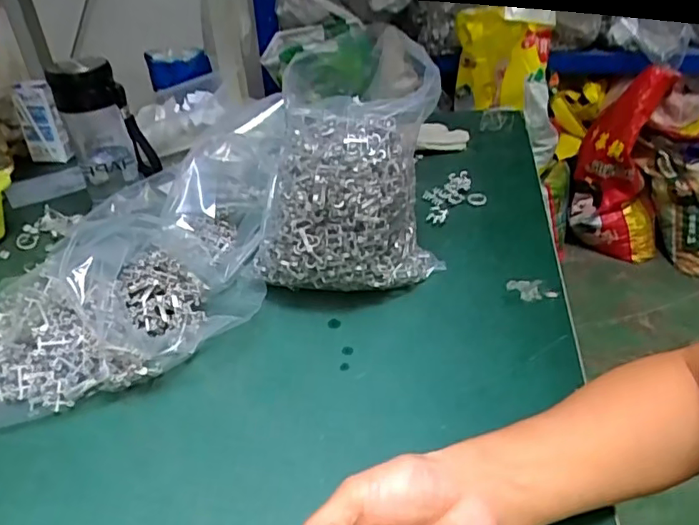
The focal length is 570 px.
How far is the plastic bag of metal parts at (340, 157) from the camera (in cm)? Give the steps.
Opposite edges: (355, 27), (353, 291)
True size ≈ 24.3 cm
Size in pixels = sqrt((355 - 353)^2 + (291 - 27)^2) = 264 px
Depth = focal length * true size / size in pixels = 570 * 24.3 / 264 = 52.5 cm
